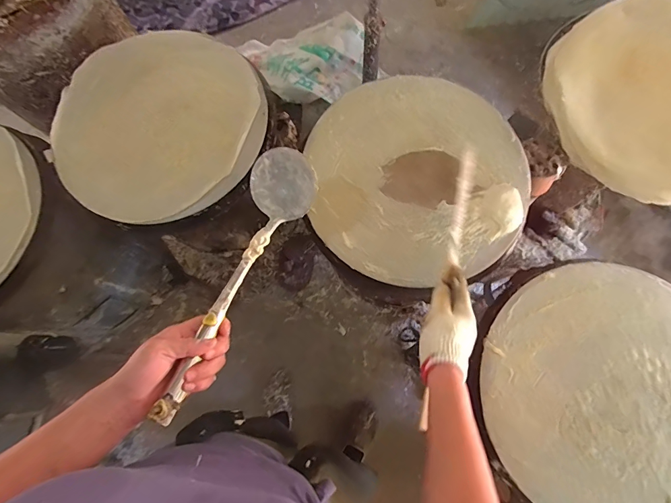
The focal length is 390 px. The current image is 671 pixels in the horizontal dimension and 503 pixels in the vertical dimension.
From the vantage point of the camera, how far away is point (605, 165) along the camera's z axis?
614 millimetres

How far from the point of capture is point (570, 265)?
0.615 m

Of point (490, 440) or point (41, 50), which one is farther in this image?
point (41, 50)

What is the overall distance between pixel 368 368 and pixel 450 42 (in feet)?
5.009

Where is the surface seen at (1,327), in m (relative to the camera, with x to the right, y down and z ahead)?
(-0.633, 0.144, 0.765)

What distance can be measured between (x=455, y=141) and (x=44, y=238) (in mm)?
753

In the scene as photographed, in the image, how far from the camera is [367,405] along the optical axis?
52.41 inches

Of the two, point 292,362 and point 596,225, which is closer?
point 596,225

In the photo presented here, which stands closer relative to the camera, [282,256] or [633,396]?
[633,396]

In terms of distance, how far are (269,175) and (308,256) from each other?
0.952 metres

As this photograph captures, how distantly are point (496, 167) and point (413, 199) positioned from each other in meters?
0.159

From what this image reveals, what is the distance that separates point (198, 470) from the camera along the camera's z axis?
0.350 meters

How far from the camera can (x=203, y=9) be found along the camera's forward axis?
1.783 m

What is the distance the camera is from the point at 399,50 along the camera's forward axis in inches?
66.98

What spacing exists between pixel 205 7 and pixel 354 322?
5.186 ft

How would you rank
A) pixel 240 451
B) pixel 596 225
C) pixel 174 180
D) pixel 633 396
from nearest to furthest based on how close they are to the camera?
pixel 240 451 → pixel 633 396 → pixel 174 180 → pixel 596 225

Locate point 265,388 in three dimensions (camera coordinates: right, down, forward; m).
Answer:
(-0.235, 0.467, 1.342)

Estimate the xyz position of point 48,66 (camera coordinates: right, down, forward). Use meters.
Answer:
(-0.594, -0.384, 0.817)

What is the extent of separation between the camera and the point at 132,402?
0.383 m

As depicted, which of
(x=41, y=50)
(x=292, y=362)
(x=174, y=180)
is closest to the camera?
(x=174, y=180)

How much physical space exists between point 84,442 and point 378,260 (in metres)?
0.434

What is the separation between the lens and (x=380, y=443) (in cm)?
128.0

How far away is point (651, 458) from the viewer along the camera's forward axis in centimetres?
54.4
